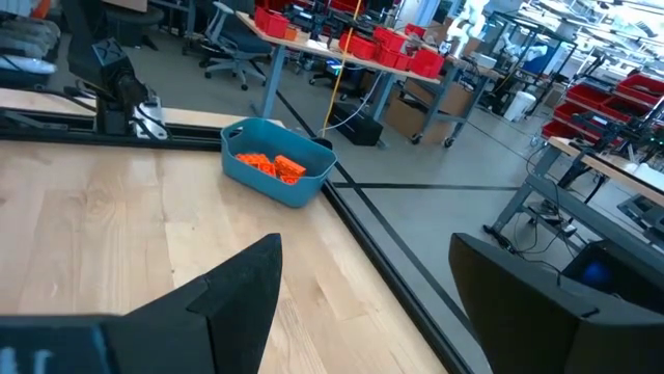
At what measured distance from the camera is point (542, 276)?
7.2 centimetres

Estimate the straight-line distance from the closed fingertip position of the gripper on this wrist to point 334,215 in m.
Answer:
0.527

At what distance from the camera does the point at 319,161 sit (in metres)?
0.675

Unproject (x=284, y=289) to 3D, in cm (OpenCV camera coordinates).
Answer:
(-6.6, 13.5, 45.3)

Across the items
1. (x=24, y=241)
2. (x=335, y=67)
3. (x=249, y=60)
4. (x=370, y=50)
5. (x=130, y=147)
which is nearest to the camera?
(x=24, y=241)

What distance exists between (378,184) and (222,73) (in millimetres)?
2157

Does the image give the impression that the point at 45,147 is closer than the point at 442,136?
Yes

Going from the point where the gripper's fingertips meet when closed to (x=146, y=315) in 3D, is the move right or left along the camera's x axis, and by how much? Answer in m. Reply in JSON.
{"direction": "left", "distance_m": 0.042}

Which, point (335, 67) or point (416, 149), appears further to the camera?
point (335, 67)

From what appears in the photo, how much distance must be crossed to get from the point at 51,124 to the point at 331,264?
1.652ft

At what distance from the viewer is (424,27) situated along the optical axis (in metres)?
3.555

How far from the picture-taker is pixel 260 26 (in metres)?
2.359

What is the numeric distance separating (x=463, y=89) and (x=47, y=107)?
3.710m

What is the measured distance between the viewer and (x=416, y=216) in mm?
2493

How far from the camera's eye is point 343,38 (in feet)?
9.102

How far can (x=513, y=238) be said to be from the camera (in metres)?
2.698

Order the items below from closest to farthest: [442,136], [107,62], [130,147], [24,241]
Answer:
1. [24,241]
2. [107,62]
3. [130,147]
4. [442,136]

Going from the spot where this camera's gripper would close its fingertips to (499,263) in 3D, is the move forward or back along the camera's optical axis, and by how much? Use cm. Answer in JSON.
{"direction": "back", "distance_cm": 2.9}

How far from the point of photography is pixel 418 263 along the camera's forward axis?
202.7cm

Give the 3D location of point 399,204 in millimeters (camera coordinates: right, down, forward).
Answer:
(507, 113, 2558)

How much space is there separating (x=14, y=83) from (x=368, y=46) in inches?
94.38

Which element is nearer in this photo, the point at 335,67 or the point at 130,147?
the point at 130,147

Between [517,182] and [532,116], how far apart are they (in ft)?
7.435

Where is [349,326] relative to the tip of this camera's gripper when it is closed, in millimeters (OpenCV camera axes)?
(10, 161, 327)

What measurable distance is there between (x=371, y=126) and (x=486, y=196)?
1308 mm

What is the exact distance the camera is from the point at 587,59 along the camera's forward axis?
4722 millimetres

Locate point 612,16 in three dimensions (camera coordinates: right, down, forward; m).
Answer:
(3.784, -2.344, 4.498)
